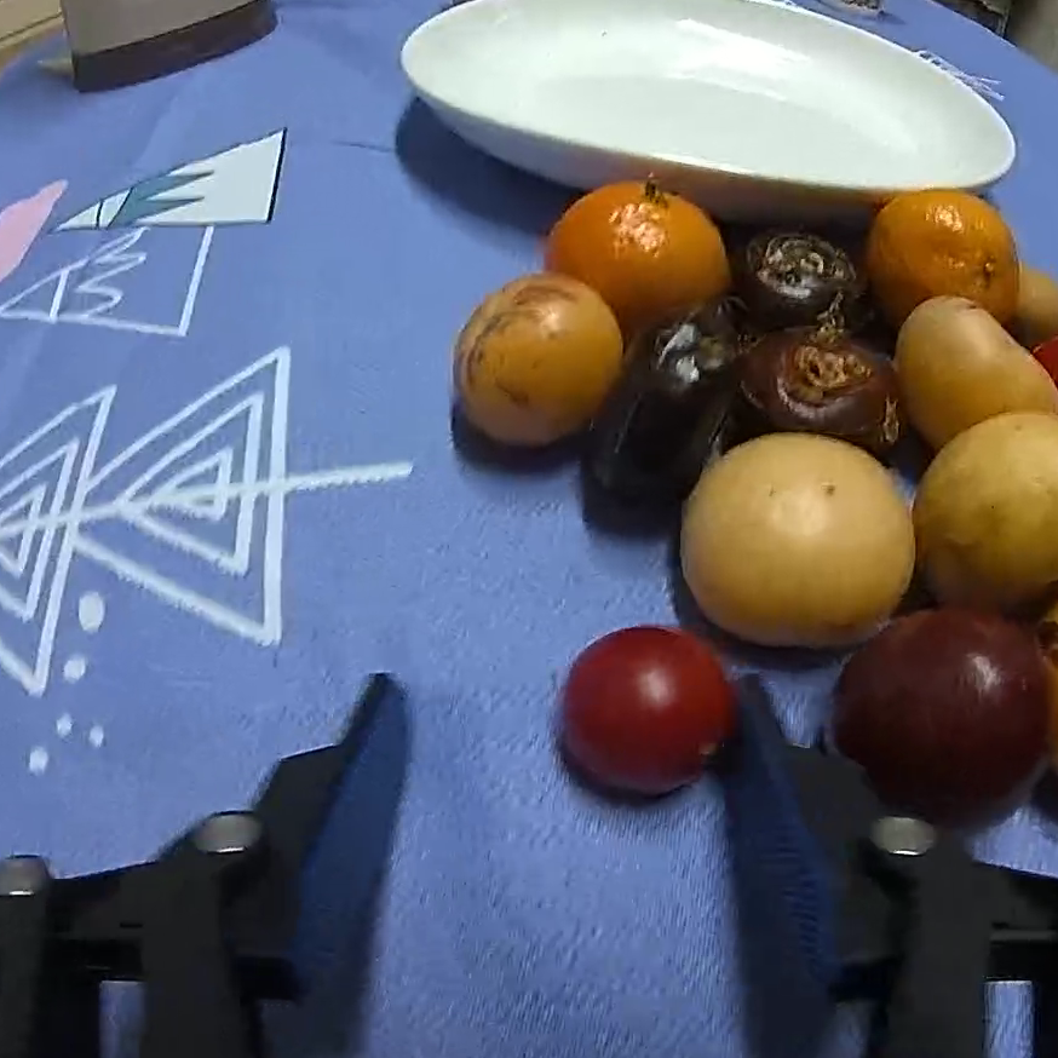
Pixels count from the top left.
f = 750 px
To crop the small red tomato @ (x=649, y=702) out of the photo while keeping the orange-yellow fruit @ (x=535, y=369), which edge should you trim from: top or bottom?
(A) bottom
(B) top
(A)

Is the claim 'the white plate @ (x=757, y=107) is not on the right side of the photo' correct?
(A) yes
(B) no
(B)

